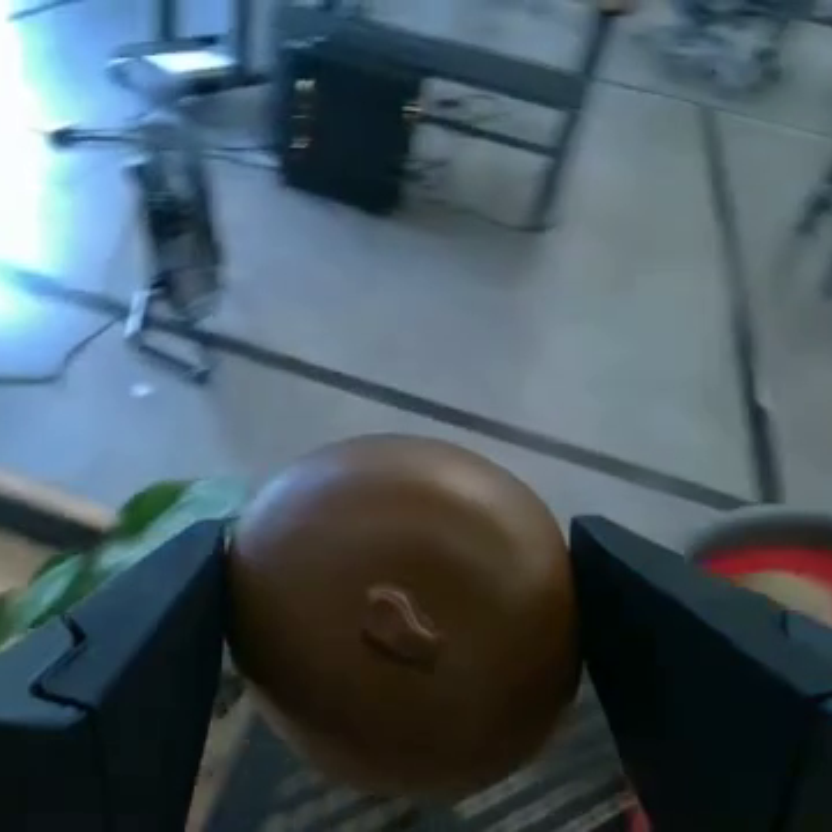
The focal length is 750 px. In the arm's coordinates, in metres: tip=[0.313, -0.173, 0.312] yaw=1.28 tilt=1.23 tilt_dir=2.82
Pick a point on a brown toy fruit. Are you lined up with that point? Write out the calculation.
Brown toy fruit: pixel (403, 599)
Going straight down, the gripper lands at: (410, 541)
Gap right in the picture: about -0.005 m
Gap up in the picture: about -0.021 m
Picture right, in the arm's axes = (cos(yaw), sin(yaw)) = (cos(1.28), sin(1.28)) = (0.287, 0.958)
Picture up, in the arm's axes = (-sin(yaw), cos(yaw)) = (-0.958, 0.287)
Move = gap right * picture right + gap up * picture up = -0.005 * (0.287, 0.958) + (-0.021) * (-0.958, 0.287) = (0.019, -0.011) m
New position = tip + move = (0.313, -0.173) + (0.019, -0.011) = (0.332, -0.184) m
Distance to move = sqrt(0.019^2 + (-0.011)^2) = 0.022 m
Lined up (within 0.02 m)? 0.022 >= 0.02, so no
